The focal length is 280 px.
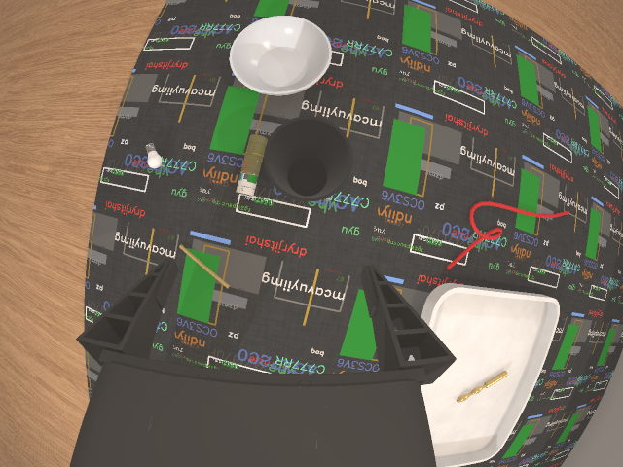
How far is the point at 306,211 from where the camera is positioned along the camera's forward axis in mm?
326

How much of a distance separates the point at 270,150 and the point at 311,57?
178mm

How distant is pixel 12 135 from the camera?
88.8 centimetres

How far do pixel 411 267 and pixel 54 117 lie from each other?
1652 millimetres

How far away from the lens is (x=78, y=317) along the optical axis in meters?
0.938

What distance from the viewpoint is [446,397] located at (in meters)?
0.337

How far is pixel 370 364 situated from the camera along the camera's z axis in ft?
1.098

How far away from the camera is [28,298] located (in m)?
0.925

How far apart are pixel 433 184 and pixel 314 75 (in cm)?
20.0

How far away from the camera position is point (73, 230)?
0.925 metres

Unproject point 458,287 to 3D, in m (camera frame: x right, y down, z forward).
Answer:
(0.182, 0.065, 0.307)

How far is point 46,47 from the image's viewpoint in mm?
873

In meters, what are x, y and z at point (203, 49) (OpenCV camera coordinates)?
(-0.146, -0.263, 0.315)

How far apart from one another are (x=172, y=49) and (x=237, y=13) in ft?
0.361

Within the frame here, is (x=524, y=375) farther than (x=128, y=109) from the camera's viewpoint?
Yes

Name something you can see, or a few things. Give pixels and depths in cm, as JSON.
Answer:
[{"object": "bulb", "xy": [153, 157], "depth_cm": 30.0}, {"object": "tray", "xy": [482, 357], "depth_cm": 33.7}, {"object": "battery", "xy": [251, 165], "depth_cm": 30.2}, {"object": "bowl", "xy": [280, 55], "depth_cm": 31.5}, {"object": "cup", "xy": [308, 159], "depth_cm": 32.0}]
